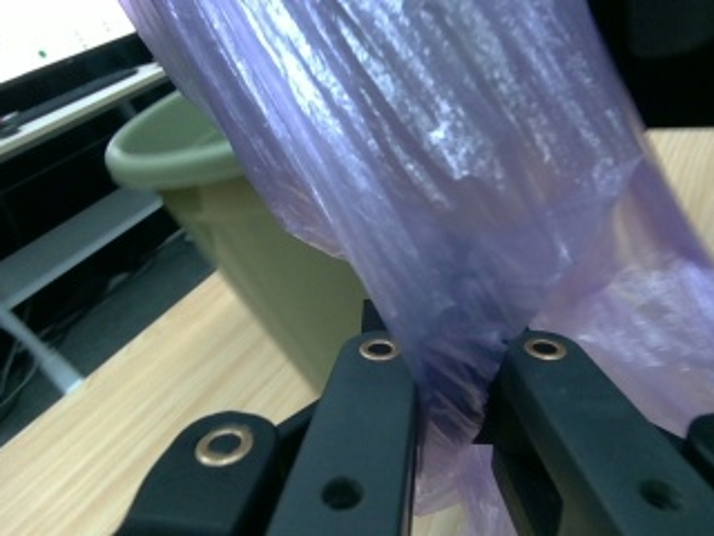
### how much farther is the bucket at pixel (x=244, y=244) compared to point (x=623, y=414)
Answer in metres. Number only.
0.155

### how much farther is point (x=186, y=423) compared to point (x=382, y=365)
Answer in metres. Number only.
0.291

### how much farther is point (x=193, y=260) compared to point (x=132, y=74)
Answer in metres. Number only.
0.425

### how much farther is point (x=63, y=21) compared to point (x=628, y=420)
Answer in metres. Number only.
1.657

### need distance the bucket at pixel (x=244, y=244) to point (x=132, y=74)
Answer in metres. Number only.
1.738

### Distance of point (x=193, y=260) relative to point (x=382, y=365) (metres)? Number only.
2.138

